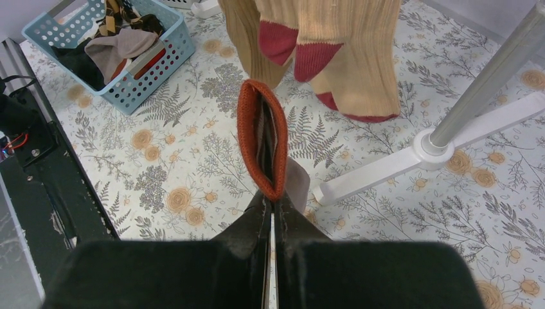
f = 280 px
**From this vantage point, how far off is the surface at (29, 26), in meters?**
~0.558 m

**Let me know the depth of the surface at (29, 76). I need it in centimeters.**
~61.4 cm

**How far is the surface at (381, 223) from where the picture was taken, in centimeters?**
~39.4 cm

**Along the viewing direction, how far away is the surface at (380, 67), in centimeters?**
~26.0 cm

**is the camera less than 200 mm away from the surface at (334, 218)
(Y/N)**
N

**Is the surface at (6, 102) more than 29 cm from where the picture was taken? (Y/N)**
Y

